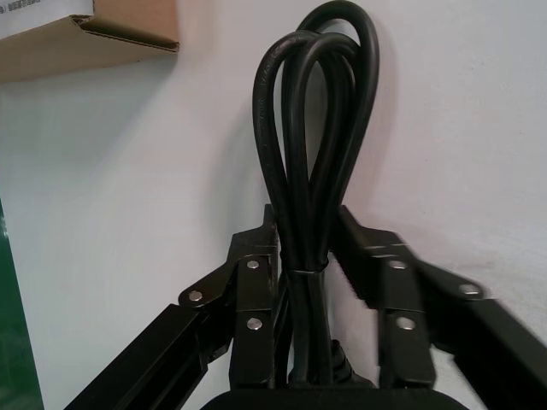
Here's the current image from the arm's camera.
How much larger is the depth of the point at [52, 83] than that of the point at [202, 130]?
1.8 in

need distance the point at [240, 162] to the point at [202, 130]
1.1 in

Is the point at [78, 339] farther from the camera than the point at [240, 162], or is it the other way around?
the point at [78, 339]

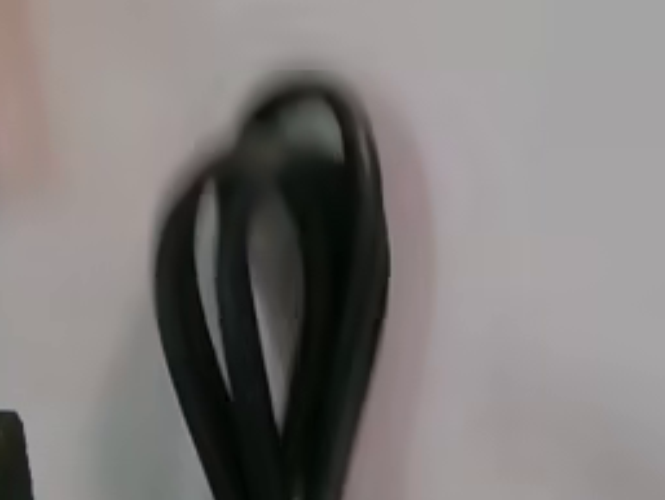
need distance the point at [306, 340] to the point at [397, 239]
1.2 in

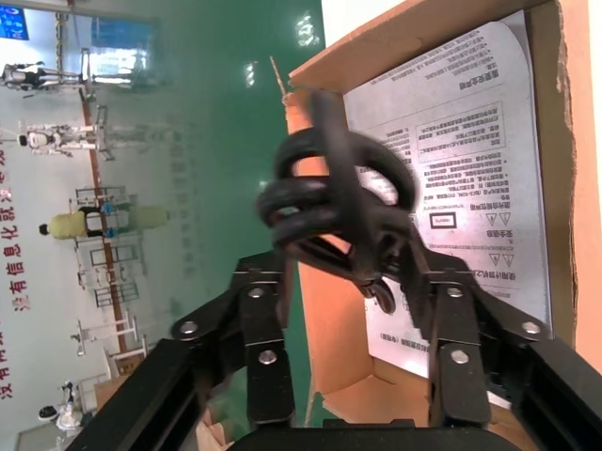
need distance the printed sheet seen at [459, 160] to the point at [113, 415]
8.3 in

